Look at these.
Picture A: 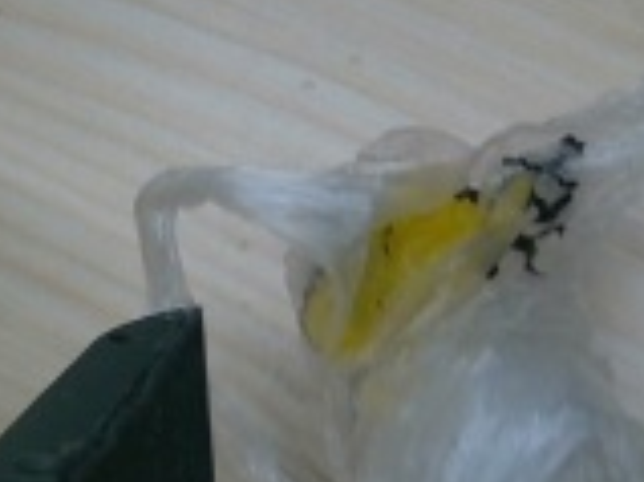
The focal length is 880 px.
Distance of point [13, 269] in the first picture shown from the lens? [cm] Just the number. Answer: 19.1
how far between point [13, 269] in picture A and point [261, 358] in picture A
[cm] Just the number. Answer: 5.7
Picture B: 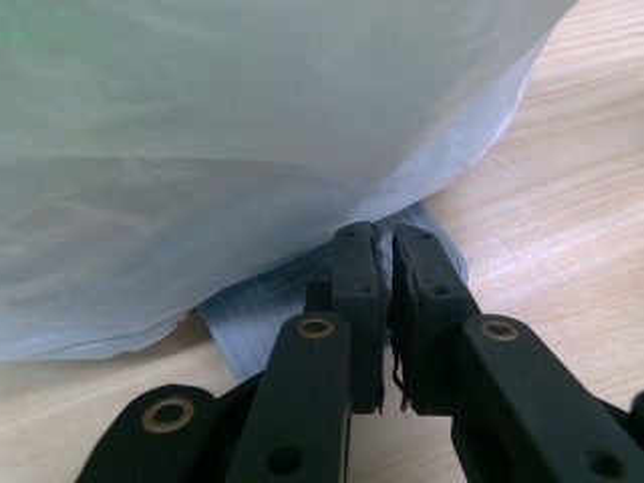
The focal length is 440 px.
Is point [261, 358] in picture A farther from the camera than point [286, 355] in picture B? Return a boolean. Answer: true
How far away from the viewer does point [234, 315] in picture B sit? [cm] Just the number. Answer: 10.9
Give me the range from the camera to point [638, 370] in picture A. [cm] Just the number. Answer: 16.5
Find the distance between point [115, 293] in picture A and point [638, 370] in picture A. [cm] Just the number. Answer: 10.7
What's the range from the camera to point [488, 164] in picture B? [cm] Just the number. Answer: 15.6
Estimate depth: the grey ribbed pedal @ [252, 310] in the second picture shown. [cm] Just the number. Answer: 10.9
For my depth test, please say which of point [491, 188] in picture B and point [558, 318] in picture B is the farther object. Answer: point [491, 188] in picture B
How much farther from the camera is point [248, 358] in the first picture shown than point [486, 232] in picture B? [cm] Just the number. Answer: 3.7
